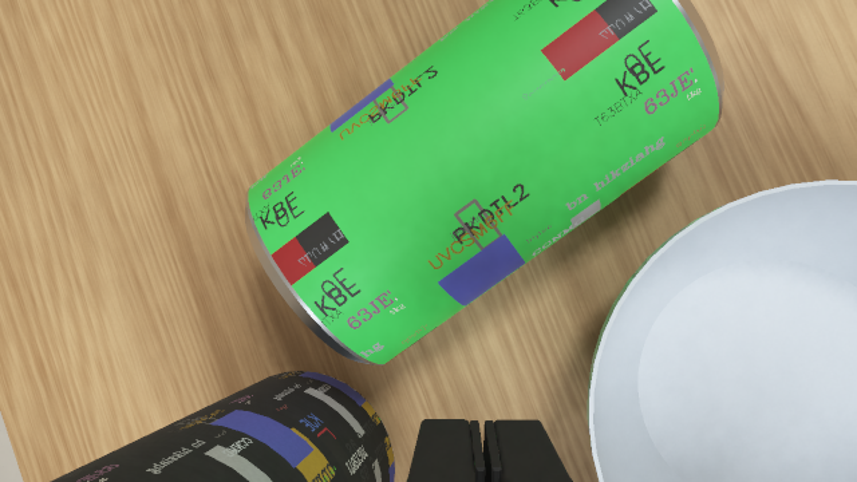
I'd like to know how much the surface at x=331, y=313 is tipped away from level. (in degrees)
27
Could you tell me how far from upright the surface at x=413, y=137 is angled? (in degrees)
77
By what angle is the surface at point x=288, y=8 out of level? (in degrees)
0
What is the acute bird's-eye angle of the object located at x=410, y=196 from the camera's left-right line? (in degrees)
36
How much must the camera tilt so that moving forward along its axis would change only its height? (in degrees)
9
